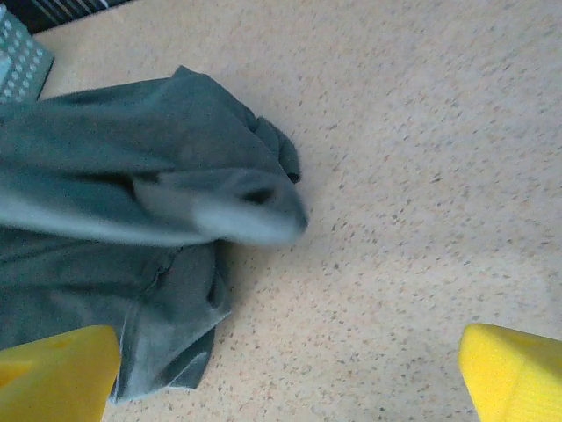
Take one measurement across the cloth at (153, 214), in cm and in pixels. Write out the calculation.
True size ≈ 23.2 cm
Endpoints: (153, 80), (153, 390)
Size in the image = 390 - 80 = 310 px
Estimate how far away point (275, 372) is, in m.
0.25
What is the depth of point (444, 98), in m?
0.28
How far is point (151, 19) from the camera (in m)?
0.48
